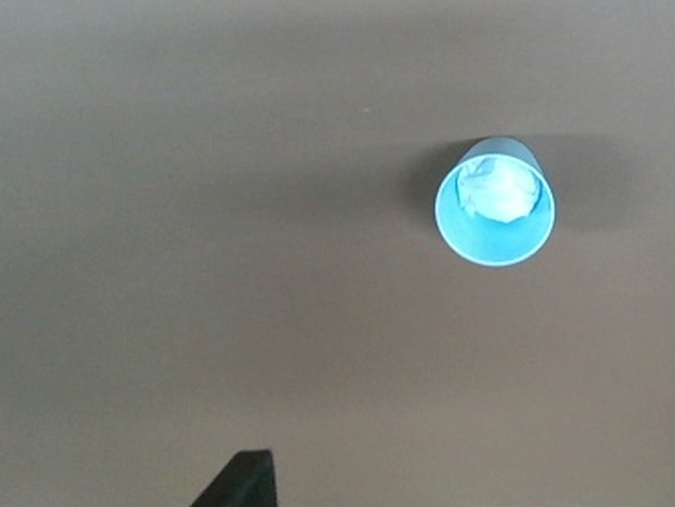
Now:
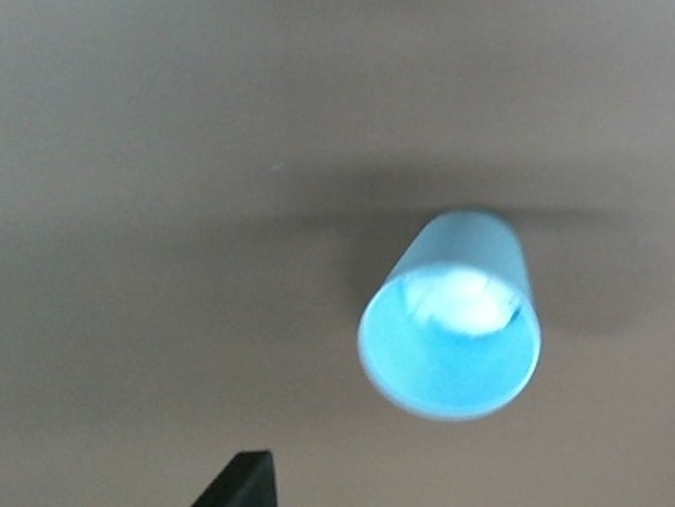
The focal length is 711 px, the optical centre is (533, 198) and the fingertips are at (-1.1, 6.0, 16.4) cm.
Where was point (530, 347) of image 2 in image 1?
[547, 219]
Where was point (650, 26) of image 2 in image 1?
[620, 4]
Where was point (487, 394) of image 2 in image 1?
[518, 253]
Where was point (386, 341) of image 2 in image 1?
[450, 221]
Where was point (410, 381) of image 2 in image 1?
[466, 246]
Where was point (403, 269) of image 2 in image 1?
[465, 161]
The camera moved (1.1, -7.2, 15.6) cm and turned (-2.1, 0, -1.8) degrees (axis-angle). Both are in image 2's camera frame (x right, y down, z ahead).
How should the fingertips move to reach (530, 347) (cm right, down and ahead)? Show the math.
Match in image 1: (547, 219)
Lens distortion: small
Without the rotation = (547, 219) rotated by (2.1, 0, 1.8) degrees = (547, 193)
Parallax in y = 193 - 347 = -154 px
Pixels from centre = 193 - 198 = -5 px
Depth = (focal length * move down - pixels from centre * move ahead) / parallax = (711 * (-7.2) - (-5) * 15.6) / (-154) = (-5119.2 - (-78)) / (-154) = -5041.2 / (-154) = 32.7 cm
Right of the camera = (x - centre x) * depth / focal length = (530 - 533) * 32.7 / 711 = -0.1 cm
Down from the camera = (y - centre y) * depth / focal length = (347 - 198) * 32.7 / 711 = 6.9 cm
From the fingertips = (right, down, depth) - fingertips = (-0.1, 6.9, 32.7) - (-1.1, 6.0, 16.4) = (1.0, 0.9, 16.3) cm
Between the fingers? no
